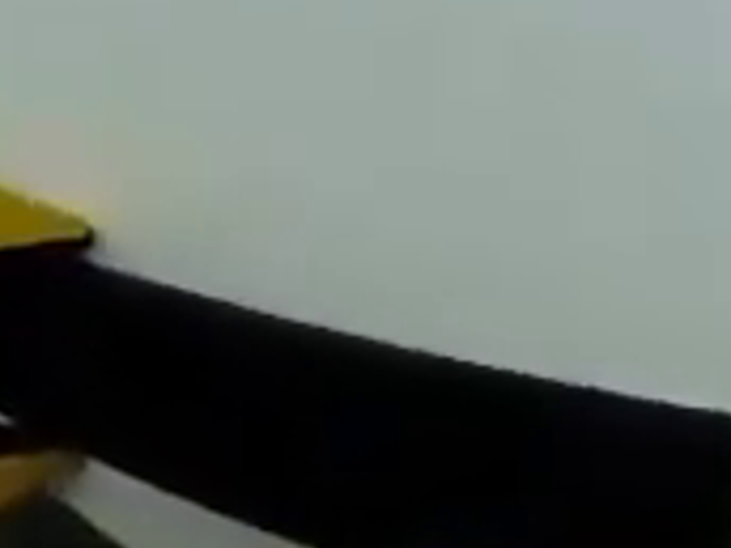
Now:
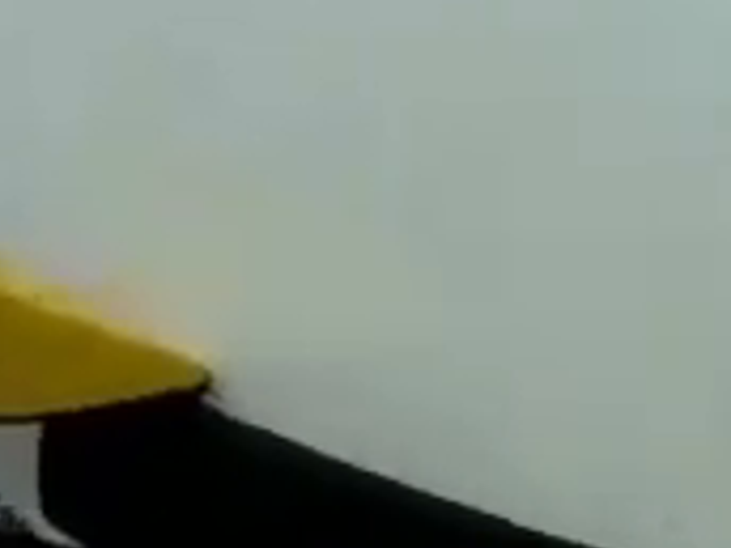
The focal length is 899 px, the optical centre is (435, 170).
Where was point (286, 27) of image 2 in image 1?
out of view
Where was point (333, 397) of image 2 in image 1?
[222, 249]
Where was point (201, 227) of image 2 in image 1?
[103, 101]
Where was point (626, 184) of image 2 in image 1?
[481, 13]
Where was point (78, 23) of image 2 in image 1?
out of view
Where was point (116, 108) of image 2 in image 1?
[30, 3]
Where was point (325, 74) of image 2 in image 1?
out of view
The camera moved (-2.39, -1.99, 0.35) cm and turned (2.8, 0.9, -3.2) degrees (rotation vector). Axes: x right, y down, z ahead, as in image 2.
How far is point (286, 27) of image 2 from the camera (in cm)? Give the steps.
Same point in image 1: out of view, so can't triangulate
Depth ≈ 16.4 cm
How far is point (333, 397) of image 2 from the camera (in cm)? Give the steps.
Same point in image 1: (222, 249)
Lens distortion: small
Corrected for the turn = (222, 249) rotated by (-2.8, -0.9, 3.2) degrees = (201, 281)
Shift in x = 201 − 333 = -132 px
Pixels from centre = 201 − 435 = -234 px
Depth = (focal length × move right − pixels from centre × move ahead) ÷ shift = (899 × (-2.39) − (-234) × 0.35) ÷ (-132) = (-2148.61 − (-81.9)) ÷ (-132) = -2066.71 ÷ (-132) = 15.7 cm
